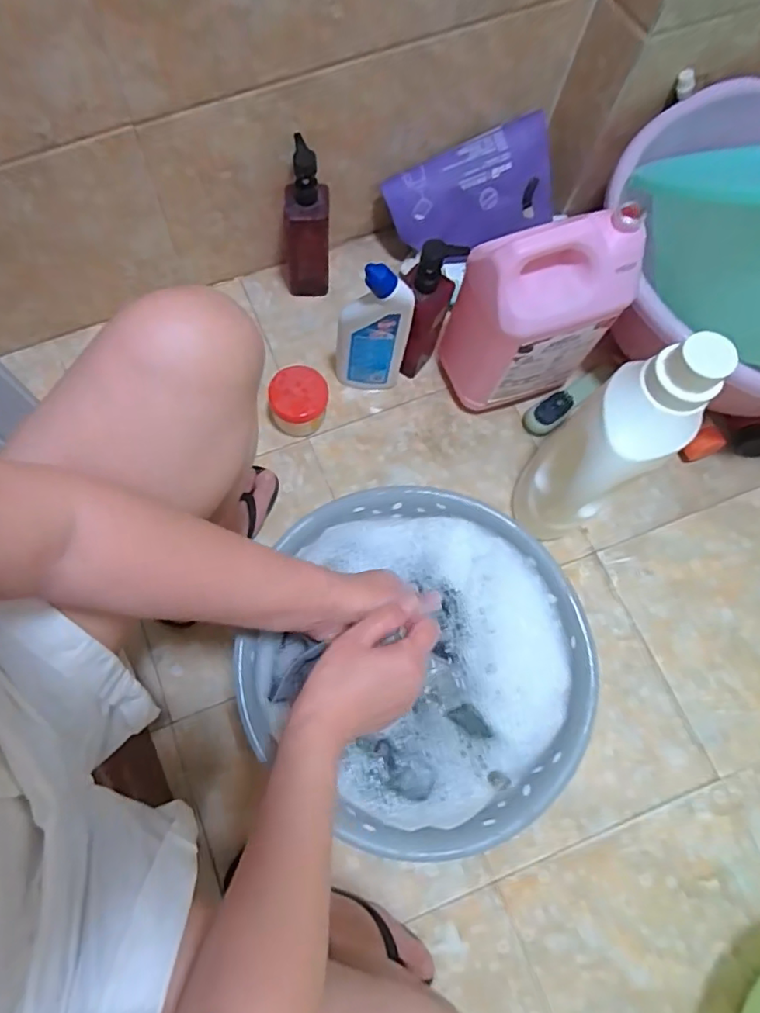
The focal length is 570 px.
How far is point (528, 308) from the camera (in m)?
0.580
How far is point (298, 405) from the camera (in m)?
0.672
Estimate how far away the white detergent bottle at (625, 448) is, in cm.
58.1
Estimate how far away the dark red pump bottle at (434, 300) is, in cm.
66.1
